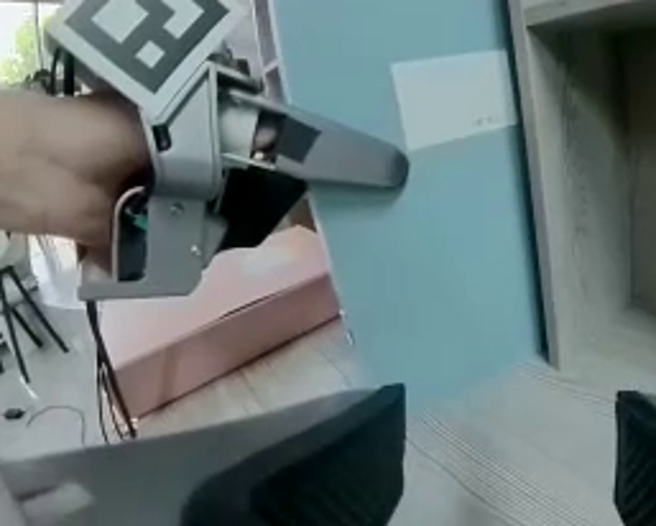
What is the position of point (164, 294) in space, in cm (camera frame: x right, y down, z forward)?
(-8.2, 1.6, 20.7)

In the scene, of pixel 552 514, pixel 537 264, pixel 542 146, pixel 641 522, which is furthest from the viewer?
pixel 537 264

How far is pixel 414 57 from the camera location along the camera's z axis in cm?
19.9

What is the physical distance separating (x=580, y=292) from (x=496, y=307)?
0.075 metres

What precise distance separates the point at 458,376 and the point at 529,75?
22.3cm

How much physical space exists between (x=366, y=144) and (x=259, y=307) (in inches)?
11.43

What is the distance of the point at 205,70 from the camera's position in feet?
0.542

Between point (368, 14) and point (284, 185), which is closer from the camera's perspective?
point (368, 14)

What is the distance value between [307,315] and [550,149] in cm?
33.7

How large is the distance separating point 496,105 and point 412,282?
0.415ft

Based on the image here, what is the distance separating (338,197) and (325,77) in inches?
2.59

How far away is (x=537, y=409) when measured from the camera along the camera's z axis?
0.247 meters

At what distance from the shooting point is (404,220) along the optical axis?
0.759ft

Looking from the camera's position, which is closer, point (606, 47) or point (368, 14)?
point (368, 14)

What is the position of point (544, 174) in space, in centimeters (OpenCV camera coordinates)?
(13.6, -5.6, 21.6)

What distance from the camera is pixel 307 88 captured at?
7.96 inches

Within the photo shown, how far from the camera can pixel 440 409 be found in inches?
11.24

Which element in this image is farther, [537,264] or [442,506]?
[537,264]

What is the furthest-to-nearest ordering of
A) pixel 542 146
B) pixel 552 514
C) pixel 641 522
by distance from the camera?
pixel 542 146 > pixel 552 514 > pixel 641 522

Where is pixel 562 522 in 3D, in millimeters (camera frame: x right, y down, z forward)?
(113, 151, 170)

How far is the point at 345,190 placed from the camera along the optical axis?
22.1cm

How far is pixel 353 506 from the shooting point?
0.083 m

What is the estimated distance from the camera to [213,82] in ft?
0.553
